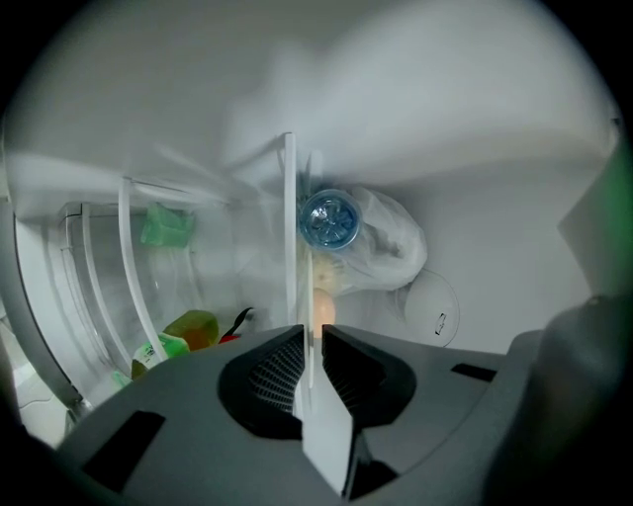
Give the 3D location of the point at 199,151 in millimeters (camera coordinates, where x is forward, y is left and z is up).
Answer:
(94, 100, 86)

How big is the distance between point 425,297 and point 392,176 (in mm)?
187

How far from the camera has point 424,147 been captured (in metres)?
0.10

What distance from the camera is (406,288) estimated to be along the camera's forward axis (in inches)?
9.51

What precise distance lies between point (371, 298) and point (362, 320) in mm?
78

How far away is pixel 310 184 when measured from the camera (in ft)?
0.71

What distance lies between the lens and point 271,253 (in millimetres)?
387

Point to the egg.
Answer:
(323, 308)

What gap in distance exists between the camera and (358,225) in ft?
0.52

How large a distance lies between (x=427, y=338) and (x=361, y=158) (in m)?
0.28

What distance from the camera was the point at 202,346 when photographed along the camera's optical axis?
0.28 m

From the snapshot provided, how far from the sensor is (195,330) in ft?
0.94

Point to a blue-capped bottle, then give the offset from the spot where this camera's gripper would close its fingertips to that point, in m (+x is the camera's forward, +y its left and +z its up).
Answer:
(329,218), offset (0.044, -0.007, 0.088)

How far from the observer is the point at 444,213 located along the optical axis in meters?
0.16

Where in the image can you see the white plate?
(319,414)

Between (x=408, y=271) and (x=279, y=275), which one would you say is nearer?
(x=408, y=271)

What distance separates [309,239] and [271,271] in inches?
10.72

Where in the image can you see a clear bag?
[391, 247]

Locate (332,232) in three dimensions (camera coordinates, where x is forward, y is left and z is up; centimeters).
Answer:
(15.8, -1.8, 2.0)

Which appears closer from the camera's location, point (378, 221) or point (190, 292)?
point (378, 221)

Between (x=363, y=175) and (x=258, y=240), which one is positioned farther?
(x=258, y=240)
